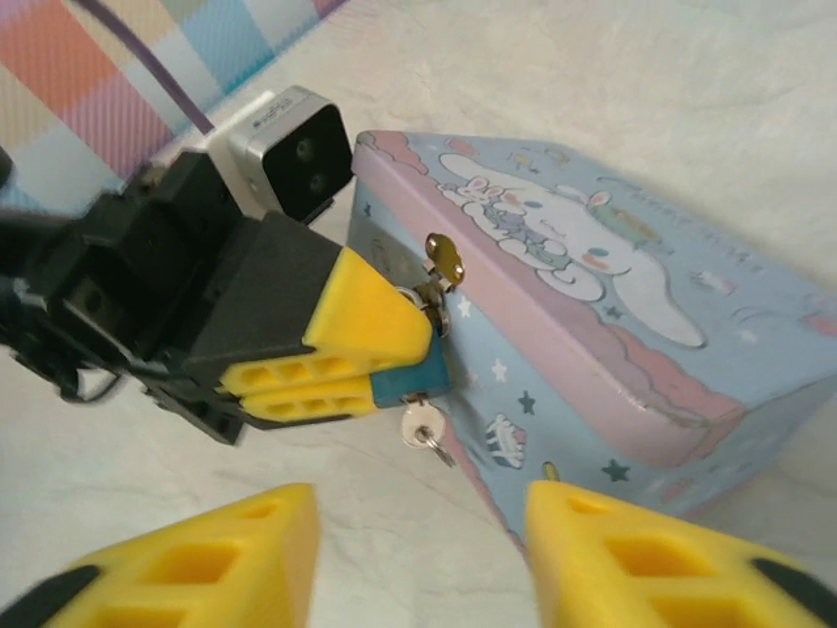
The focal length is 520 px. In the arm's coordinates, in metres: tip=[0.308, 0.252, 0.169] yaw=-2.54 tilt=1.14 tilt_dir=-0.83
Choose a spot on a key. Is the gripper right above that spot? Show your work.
Key: pixel (421, 428)
Where the gripper would land: (531, 621)
Gap right in the image ≈ -0.015 m
Gap up in the image ≈ 0.042 m
Image right, in the arm's axes = (cos(yaw), sin(yaw)) = (cos(-2.54), sin(-2.54)) = (-0.824, -0.566)
Image up, in the arm's axes = (-sin(yaw), cos(yaw)) = (0.566, -0.824)
Move = gap right × image right + gap up × image up = -0.015 × (-0.824, -0.566) + 0.042 × (0.566, -0.824) = (0.036, -0.026) m
Target = tip + move = (0.308, 0.252) + (0.036, -0.026) = (0.344, 0.226) m
Distance to move = √(0.036² + (-0.026)²) = 0.044 m
Lined up (within 0.02 m)? 0.044 ≥ 0.02, so no
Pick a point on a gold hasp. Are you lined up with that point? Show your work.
Gold hasp: pixel (445, 259)
Where the gripper would land: (531, 621)
Gap right in the image ≈ 0.001 m
Gap up in the image ≈ 0.088 m
Image right, in the arm's axes = (cos(yaw), sin(yaw)) = (cos(-2.54), sin(-2.54)) = (-0.824, -0.566)
Image up, in the arm's axes = (-sin(yaw), cos(yaw)) = (0.566, -0.824)
Move = gap right × image right + gap up × image up = 0.001 × (-0.824, -0.566) + 0.088 × (0.566, -0.824) = (0.049, -0.073) m
Target = tip + move = (0.308, 0.252) + (0.049, -0.073) = (0.357, 0.179) m
Distance to move = √(0.049² + (-0.073)²) = 0.088 m
Lined up (within 0.02 m)? 0.088 ≥ 0.02, so no
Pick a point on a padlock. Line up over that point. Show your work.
Padlock: pixel (413, 380)
Where the gripper would land: (531, 621)
Gap right in the image ≈ -0.014 m
Gap up in the image ≈ 0.053 m
Image right, in the arm's axes = (cos(yaw), sin(yaw)) = (cos(-2.54), sin(-2.54)) = (-0.824, -0.566)
Image up, in the arm's axes = (-sin(yaw), cos(yaw)) = (0.566, -0.824)
Move = gap right × image right + gap up × image up = -0.014 × (-0.824, -0.566) + 0.053 × (0.566, -0.824) = (0.042, -0.036) m
Target = tip + move = (0.308, 0.252) + (0.042, -0.036) = (0.350, 0.216) m
Distance to move = √(0.042² + (-0.036)²) = 0.055 m
Lined up already (within 0.02 m)? 0.055 ≥ 0.02, so no
